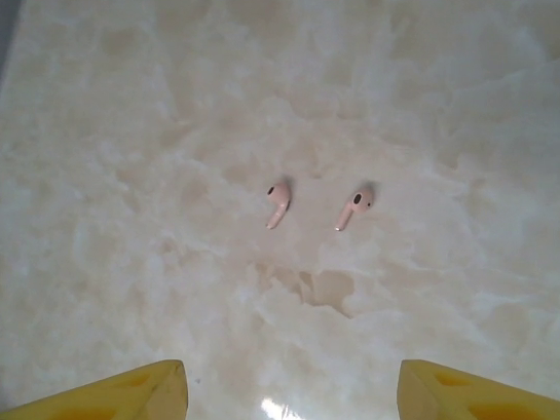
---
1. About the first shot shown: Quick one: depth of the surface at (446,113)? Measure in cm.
About 24.2 centimeters.
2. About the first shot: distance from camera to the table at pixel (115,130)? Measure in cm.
Somewhere near 39.8 centimeters.
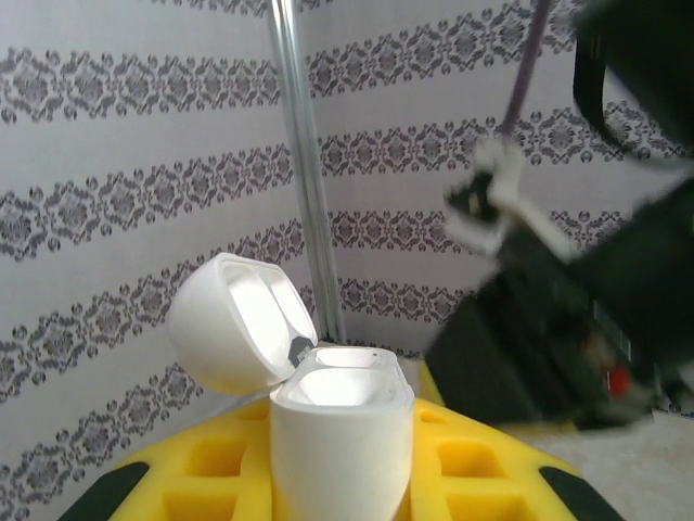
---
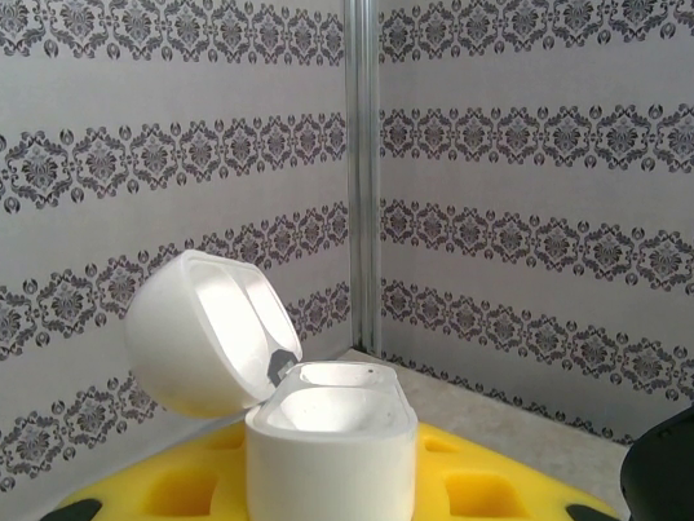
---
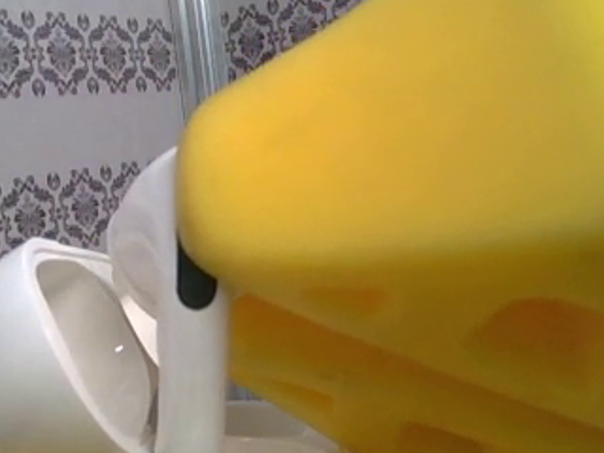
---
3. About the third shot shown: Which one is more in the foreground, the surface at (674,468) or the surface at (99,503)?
The surface at (99,503), by the look of it.
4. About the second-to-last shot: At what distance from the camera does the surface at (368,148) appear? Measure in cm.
78.1 centimeters from the camera.
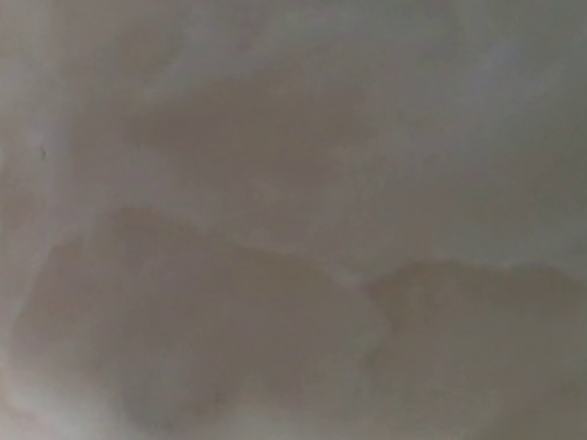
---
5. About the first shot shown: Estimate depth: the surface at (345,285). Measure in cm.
Maybe 25.7 centimeters.
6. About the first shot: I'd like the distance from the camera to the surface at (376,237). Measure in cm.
Approximately 25.2 centimeters.
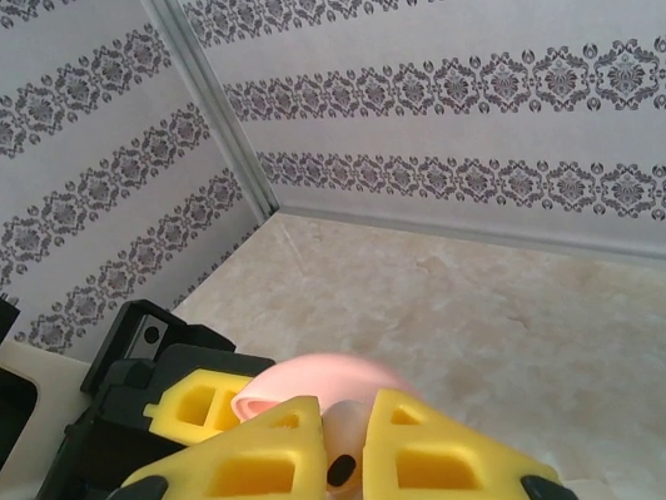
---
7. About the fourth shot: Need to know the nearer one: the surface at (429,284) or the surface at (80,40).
That would be the surface at (429,284).
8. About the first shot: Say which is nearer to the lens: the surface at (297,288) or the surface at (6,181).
I'd say the surface at (297,288).
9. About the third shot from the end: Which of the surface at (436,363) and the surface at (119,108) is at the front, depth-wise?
The surface at (436,363), by the look of it.
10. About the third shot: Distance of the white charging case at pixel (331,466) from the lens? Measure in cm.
I'd say 5.7 centimeters.
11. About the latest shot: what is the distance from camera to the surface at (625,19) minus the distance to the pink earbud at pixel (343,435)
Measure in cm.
That's about 33.7 centimeters.
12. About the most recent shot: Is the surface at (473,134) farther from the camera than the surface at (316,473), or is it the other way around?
The surface at (473,134) sits farther back.
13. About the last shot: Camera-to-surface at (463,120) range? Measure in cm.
Depth: 59.6 centimeters.
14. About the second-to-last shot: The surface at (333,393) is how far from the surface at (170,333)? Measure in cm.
I get 1.9 centimeters.
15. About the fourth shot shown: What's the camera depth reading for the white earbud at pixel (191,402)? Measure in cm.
It's 6.0 centimeters away.
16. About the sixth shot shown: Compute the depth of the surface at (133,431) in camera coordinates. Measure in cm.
The surface at (133,431) sits about 14.6 centimeters away.
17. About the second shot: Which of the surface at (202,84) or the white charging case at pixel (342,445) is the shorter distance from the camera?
That would be the white charging case at pixel (342,445).
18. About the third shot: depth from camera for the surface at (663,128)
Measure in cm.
About 54.7 centimeters.
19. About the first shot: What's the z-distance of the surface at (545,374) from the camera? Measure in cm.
Roughly 19.6 centimeters from the viewpoint.
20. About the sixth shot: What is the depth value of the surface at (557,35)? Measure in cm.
Maybe 46.7 centimeters.
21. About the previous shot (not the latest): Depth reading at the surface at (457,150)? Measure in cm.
About 8.2 centimeters.
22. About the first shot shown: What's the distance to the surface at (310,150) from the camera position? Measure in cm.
Roughly 28.5 centimeters.
